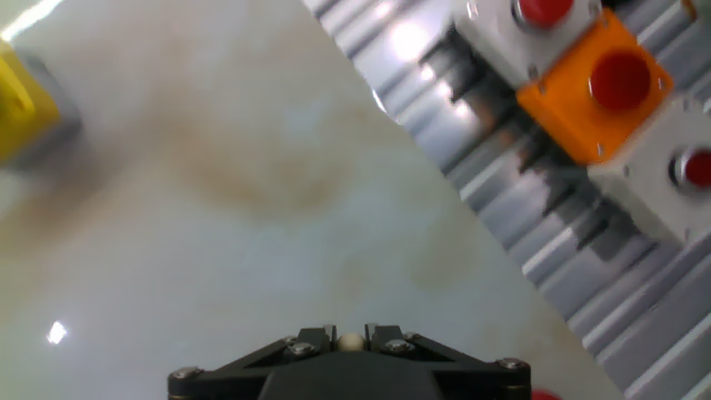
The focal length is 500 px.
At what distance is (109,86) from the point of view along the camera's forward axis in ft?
1.266

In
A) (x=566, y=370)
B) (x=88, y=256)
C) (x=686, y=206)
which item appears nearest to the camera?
(x=686, y=206)

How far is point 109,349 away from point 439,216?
27.8cm

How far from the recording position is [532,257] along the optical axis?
0.414 meters

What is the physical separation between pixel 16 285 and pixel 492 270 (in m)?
0.372

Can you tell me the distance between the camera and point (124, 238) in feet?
1.278

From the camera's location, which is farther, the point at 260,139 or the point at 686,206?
the point at 260,139

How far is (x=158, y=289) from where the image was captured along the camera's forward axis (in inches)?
15.44

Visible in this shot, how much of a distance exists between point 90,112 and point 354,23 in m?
0.215

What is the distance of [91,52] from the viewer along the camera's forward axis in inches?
15.14

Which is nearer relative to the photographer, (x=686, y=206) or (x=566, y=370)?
(x=686, y=206)

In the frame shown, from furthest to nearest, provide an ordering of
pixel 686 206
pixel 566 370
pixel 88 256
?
pixel 566 370, pixel 88 256, pixel 686 206

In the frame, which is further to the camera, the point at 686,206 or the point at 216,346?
the point at 216,346

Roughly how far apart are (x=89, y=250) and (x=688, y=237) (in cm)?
42.9

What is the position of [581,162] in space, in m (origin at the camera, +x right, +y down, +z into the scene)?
(0.165, -0.024, 0.374)

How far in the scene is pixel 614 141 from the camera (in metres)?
0.348

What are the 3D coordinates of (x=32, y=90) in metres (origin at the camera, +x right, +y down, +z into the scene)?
(-0.214, -0.069, 0.331)

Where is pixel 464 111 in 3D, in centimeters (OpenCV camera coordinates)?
(8.6, -6.8, 40.6)

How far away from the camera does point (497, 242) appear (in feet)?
1.339

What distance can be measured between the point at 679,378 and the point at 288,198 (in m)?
0.361

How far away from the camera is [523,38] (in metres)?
0.336

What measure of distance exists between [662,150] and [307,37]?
0.265m

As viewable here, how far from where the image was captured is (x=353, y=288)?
40.2cm
